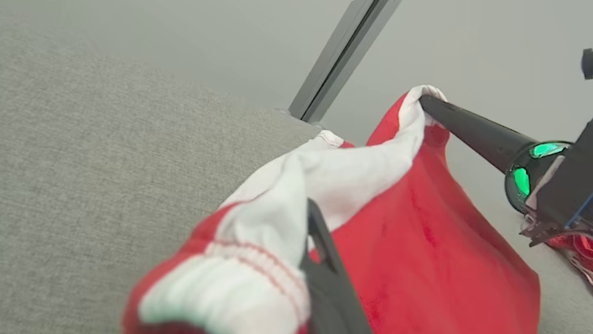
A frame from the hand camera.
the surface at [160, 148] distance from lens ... 9 inches.
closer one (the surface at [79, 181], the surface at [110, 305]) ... The surface at [110, 305].
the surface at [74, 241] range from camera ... 6 inches.
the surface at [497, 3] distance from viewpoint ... 25 inches.
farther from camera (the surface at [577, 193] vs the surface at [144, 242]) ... The surface at [577, 193].
